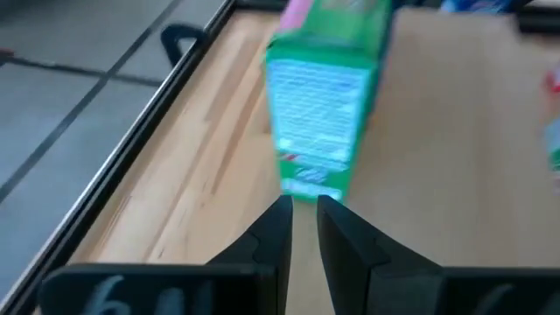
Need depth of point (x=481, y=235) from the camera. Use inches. That's 7 inches.
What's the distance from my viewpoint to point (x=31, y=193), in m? I'd say 1.43 meters.
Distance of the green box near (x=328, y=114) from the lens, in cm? About 12 centimeters.
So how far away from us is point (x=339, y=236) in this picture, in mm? Its depth is about 78 millimeters.
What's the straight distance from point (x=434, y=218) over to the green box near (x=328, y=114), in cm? approx 12 centimeters
